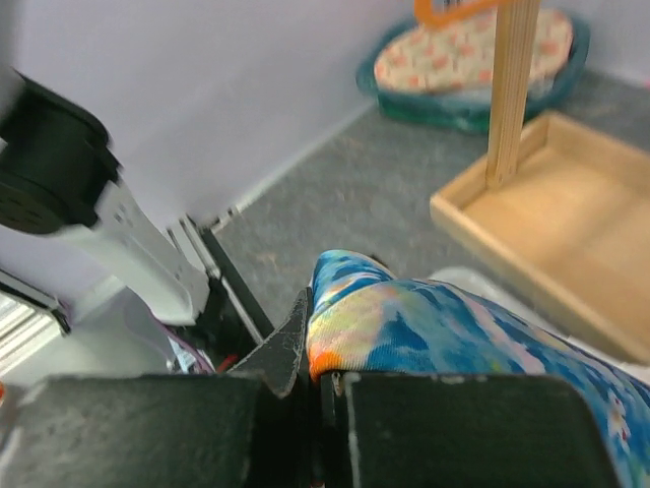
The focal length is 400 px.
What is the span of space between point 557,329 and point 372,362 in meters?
0.48

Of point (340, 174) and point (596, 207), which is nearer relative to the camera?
point (596, 207)

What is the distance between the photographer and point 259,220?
74.4 centimetres

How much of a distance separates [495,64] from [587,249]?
0.27 metres

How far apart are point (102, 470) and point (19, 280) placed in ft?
2.75

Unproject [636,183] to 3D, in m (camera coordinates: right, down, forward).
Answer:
(0.423, -0.083, 0.531)

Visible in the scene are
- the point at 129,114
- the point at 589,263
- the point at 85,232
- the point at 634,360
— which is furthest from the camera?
the point at 129,114

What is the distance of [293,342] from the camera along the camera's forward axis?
0.313ft

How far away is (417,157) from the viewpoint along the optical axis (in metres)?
0.70

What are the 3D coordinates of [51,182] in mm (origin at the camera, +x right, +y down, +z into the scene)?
(-192, -44, 277)

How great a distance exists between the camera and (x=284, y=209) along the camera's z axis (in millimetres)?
737

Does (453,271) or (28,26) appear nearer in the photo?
(453,271)

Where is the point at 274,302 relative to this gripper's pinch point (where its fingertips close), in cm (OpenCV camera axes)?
(-7.5, 7.0, 48.2)

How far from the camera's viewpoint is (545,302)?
47.6 centimetres

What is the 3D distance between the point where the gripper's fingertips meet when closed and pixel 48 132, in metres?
0.26

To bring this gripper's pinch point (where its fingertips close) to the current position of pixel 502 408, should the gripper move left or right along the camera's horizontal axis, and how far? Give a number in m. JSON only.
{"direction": "right", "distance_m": 0.017}

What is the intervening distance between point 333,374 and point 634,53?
82.1 centimetres

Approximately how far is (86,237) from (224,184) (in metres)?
0.50

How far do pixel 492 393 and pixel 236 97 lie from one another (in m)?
0.76

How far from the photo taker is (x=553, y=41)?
0.61m

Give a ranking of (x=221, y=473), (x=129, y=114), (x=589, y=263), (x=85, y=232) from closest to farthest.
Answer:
(x=221, y=473) → (x=85, y=232) → (x=589, y=263) → (x=129, y=114)

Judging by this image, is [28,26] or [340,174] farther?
[340,174]

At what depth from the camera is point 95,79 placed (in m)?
0.58

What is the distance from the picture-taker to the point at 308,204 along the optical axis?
2.378 ft

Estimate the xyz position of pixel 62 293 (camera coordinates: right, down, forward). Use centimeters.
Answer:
(-50.5, 9.4, 76.2)

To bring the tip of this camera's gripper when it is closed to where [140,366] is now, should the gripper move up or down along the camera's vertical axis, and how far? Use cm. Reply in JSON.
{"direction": "down", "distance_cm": 17.7}

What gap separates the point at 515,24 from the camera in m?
0.40
